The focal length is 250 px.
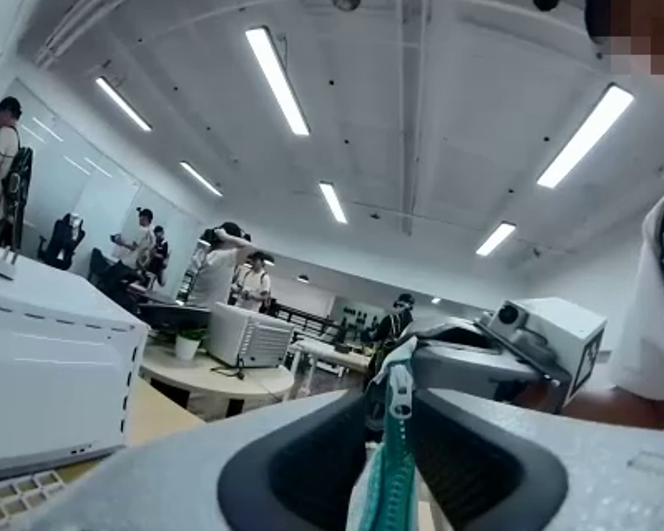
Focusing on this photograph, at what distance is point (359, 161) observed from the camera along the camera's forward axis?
395.7 centimetres

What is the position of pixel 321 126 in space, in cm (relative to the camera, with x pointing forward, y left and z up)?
(353.8, 22.6, 207.2)

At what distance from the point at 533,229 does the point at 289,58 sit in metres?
4.394

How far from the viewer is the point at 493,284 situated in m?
4.541

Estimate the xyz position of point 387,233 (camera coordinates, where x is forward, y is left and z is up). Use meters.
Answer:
(5.495, -1.232, 0.739)

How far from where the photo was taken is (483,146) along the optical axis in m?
2.446

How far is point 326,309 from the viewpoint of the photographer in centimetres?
546.6

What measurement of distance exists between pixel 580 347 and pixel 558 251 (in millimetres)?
4782

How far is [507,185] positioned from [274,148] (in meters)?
4.016

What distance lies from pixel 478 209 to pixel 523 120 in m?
1.887

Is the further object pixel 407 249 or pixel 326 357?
pixel 407 249

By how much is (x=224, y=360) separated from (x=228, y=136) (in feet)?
15.927

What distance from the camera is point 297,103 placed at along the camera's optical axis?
2.217m

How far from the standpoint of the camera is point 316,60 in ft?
8.108

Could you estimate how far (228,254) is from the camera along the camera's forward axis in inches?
71.38

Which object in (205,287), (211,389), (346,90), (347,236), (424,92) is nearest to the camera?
(211,389)

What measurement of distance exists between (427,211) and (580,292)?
2.934 metres

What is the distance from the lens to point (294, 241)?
18.872 feet

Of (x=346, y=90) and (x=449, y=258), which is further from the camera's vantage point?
(x=449, y=258)

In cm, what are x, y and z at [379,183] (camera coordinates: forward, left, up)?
(429.0, -80.7, 147.9)

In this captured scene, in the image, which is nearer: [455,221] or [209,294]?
[209,294]

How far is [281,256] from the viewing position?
19.091 ft

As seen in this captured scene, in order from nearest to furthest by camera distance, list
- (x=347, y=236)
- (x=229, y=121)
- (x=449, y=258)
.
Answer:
(x=229, y=121), (x=449, y=258), (x=347, y=236)
